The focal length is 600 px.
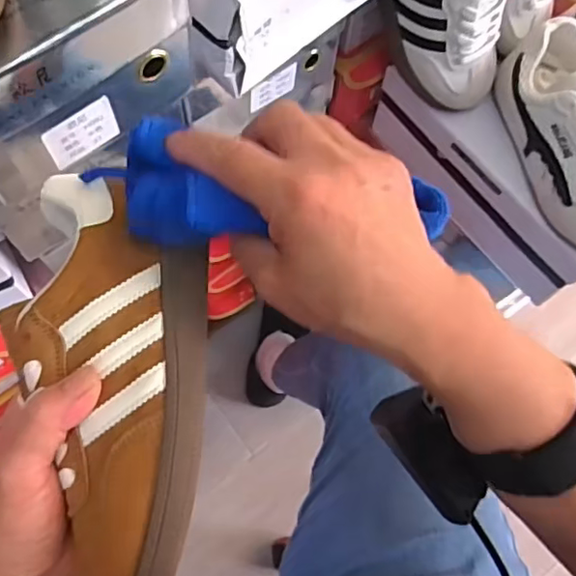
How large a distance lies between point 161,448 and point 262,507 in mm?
772

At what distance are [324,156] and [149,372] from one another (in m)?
0.124

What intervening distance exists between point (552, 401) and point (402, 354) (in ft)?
0.224

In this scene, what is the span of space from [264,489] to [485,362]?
0.805 m

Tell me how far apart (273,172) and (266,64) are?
25.1 cm

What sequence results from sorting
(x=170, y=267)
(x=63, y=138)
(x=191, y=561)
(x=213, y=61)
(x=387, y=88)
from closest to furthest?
(x=170, y=267), (x=63, y=138), (x=213, y=61), (x=387, y=88), (x=191, y=561)

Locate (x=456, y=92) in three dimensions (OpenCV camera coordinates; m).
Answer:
(0.156, -0.184, 0.576)

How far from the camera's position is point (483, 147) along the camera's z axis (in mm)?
604

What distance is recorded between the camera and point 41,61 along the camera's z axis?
1.045ft

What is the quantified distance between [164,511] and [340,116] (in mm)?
543

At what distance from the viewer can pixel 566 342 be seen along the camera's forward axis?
110.5cm

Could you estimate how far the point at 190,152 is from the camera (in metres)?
0.269

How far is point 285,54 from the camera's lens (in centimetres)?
47.8

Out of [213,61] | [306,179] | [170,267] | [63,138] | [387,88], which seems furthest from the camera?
[387,88]

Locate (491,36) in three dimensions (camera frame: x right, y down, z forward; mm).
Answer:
(174, -218, 535)

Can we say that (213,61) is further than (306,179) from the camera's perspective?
Yes

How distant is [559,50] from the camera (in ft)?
1.853

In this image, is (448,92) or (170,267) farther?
(448,92)

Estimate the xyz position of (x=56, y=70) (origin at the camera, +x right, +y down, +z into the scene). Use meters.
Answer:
(-0.131, -0.124, 0.328)

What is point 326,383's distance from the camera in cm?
63.4

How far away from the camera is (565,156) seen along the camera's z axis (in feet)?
1.786

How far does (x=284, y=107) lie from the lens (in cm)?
27.5
